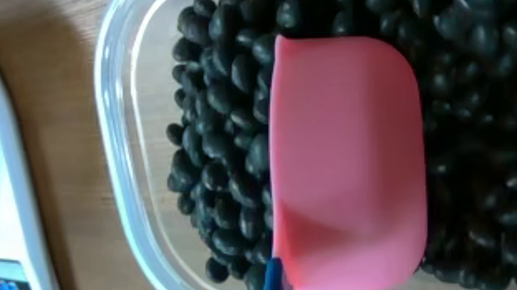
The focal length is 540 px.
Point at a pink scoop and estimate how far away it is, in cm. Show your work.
Position in the image: (347, 113)
Edges: (270, 169), (423, 163)
Size in the image = √((423 - 270)² + (169 - 163)²) = 153 px
Physical size ≈ 3.8 cm
Depth = focal length × physical size / size in the image = 540 × 3.8 / 153 = 13.4 cm
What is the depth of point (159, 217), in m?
0.188
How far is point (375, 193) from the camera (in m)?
0.131
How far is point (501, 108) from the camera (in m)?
0.133
